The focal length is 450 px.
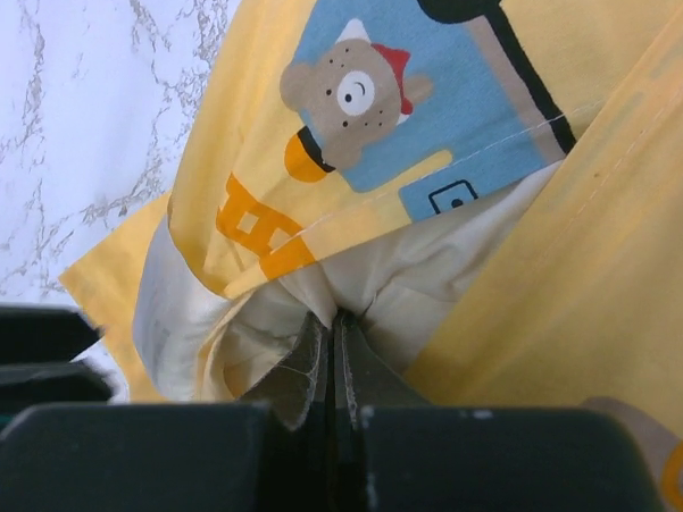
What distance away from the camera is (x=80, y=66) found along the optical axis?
0.304 meters

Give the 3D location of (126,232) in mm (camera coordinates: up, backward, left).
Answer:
(12, -226, 110)

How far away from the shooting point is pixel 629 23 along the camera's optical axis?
83mm

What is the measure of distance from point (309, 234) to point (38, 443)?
0.080 m

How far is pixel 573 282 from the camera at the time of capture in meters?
0.096

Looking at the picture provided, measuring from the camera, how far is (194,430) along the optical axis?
3.3 centimetres

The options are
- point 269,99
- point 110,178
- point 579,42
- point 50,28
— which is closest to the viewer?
point 579,42

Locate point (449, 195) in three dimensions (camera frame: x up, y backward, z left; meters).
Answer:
(0.013, -0.098, -0.024)

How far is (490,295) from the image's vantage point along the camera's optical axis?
0.344ft

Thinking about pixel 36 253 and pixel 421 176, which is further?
pixel 36 253

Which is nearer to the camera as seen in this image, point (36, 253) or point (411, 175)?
point (411, 175)

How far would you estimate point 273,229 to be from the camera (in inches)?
4.39

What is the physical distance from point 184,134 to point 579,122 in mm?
227

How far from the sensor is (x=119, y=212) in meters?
0.273

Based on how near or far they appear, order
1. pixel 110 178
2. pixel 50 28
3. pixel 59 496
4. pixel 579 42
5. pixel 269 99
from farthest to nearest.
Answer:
pixel 50 28 → pixel 110 178 → pixel 269 99 → pixel 579 42 → pixel 59 496

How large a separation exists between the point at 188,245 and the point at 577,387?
10.4 centimetres

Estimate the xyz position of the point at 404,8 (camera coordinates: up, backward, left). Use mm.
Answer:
(53, -94, -13)

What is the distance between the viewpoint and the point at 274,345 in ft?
0.425

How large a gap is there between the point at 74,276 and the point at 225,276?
0.152m

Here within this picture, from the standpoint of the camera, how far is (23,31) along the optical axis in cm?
33.3

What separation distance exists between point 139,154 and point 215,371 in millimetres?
195

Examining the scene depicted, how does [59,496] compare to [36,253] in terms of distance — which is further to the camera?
[36,253]

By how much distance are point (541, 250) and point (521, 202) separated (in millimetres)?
11
